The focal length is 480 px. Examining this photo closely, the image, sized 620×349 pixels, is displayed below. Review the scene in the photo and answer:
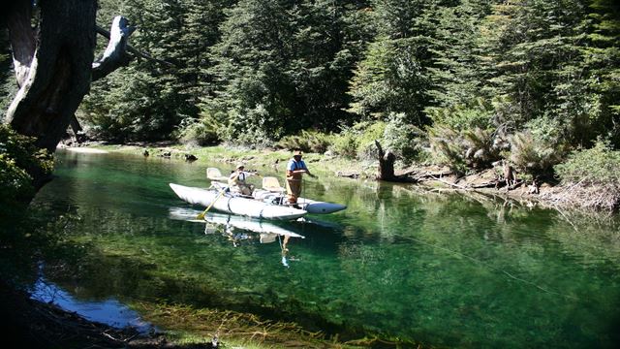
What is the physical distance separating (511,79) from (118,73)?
1332 inches

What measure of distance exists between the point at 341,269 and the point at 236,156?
81.1 feet

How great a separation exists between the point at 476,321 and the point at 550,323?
119 cm

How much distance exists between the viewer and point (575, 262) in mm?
11047

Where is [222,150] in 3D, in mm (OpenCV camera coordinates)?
(-6481, -1755, 35781)

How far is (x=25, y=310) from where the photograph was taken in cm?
469

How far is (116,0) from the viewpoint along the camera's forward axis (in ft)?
165

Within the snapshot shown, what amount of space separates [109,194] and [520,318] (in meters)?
13.7

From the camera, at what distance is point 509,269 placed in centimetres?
1039

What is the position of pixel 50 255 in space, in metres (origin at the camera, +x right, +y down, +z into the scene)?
(-4.34, 1.35, 8.10)

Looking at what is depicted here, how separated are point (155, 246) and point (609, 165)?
16.1 metres

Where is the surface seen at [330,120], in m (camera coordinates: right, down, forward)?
(1.66, -4.28, 38.53)

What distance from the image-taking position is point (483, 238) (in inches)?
516

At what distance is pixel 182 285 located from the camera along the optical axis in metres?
8.02

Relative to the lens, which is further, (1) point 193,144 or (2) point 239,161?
(1) point 193,144

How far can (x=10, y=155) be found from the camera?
542 cm

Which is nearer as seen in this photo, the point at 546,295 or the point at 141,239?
the point at 546,295

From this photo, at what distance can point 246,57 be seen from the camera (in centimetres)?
3750

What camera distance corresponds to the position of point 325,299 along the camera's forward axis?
26.1 feet

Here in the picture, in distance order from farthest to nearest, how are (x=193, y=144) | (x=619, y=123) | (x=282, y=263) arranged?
(x=193, y=144) → (x=619, y=123) → (x=282, y=263)

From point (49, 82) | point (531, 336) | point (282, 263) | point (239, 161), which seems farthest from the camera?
point (239, 161)

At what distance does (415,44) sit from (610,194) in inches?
707
